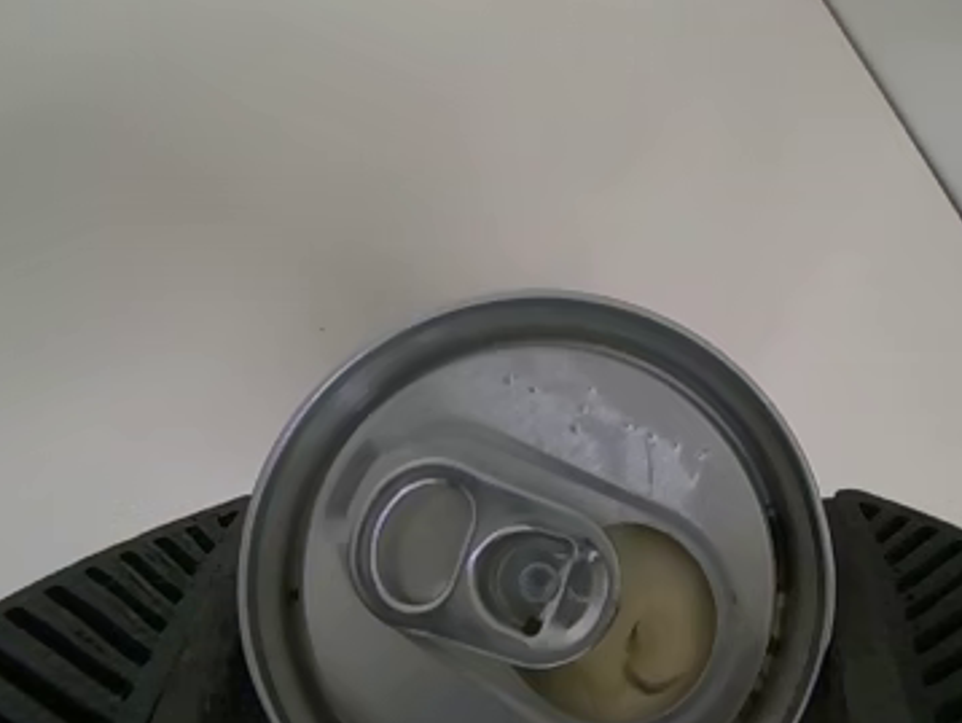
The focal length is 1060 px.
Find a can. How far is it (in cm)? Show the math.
Pixel: (538, 571)
Endpoints: (274, 722), (801, 459)
Size in the image = sqrt((801 - 274)^2 + (722 - 459)^2) = 589 px
True size ≈ 5.4 cm
Depth = focal length * true size / size in the image = 1060 * 5.4 / 589 = 9.7 cm
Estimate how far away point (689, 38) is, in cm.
25.4
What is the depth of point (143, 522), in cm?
24.2
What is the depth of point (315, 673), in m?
0.097
